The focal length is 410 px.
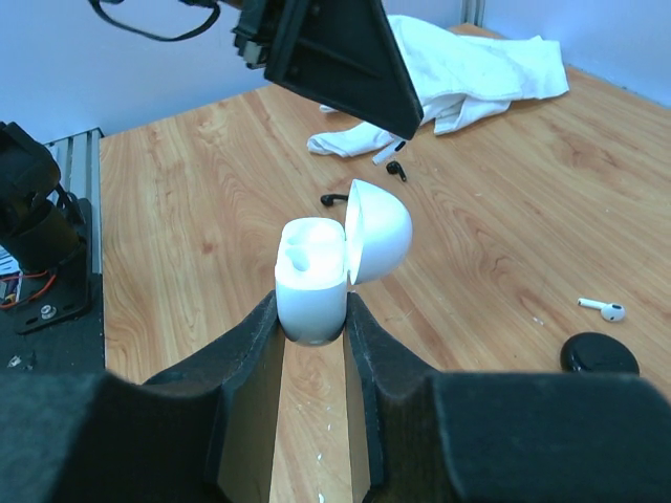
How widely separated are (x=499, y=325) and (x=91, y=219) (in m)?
0.48

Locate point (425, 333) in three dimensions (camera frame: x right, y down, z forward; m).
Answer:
(0.078, 0.071, 0.342)

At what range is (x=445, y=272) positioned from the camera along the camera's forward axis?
0.38m

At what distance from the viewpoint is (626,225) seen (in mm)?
393

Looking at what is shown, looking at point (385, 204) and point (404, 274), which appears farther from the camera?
point (404, 274)

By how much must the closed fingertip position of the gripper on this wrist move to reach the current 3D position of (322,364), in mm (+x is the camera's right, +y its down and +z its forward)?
(-2, 75, 186)

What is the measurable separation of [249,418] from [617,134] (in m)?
0.58

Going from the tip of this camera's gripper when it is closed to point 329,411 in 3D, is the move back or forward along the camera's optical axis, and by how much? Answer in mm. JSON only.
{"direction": "forward", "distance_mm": 158}

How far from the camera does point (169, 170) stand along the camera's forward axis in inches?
22.20

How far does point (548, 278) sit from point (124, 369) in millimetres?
385

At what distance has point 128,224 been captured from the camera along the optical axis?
1.617ft

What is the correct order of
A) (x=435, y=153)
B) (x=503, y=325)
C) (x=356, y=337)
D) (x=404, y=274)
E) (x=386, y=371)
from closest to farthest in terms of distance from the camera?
(x=386, y=371) → (x=356, y=337) → (x=503, y=325) → (x=404, y=274) → (x=435, y=153)

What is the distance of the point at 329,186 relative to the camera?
494 mm

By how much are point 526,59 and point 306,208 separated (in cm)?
42.2

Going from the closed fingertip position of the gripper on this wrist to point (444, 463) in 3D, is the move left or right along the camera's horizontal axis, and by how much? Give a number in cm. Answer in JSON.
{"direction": "right", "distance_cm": 1.6}

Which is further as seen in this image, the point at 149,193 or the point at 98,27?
the point at 98,27

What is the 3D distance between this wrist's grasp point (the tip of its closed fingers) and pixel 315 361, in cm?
20.3

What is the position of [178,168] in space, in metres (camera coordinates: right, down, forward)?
(-0.214, -0.112, 0.565)

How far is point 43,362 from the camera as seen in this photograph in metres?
0.37

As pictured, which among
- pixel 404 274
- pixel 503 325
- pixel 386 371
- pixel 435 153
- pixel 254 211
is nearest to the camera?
pixel 386 371

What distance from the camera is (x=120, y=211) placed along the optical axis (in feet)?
1.69

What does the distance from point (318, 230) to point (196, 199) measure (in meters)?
0.43

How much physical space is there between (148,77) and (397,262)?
68.5 centimetres

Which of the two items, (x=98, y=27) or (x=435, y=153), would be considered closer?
(x=435, y=153)

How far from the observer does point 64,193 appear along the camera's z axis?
47.0cm

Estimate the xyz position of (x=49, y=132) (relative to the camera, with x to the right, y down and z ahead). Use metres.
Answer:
(-0.457, -0.188, 0.652)

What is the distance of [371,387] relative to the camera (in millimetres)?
68
